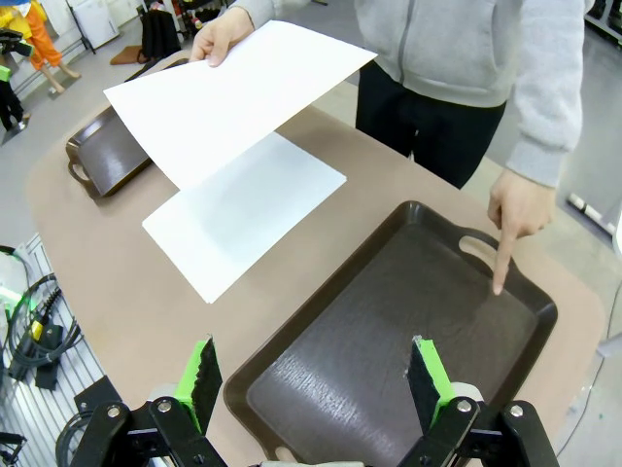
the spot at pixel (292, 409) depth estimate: 39.9 cm
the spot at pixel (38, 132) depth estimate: 228.3 cm
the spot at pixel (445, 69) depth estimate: 51.6 cm
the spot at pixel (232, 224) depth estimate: 54.8 cm
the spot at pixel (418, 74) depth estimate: 57.2 cm
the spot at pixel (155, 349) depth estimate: 45.6 cm
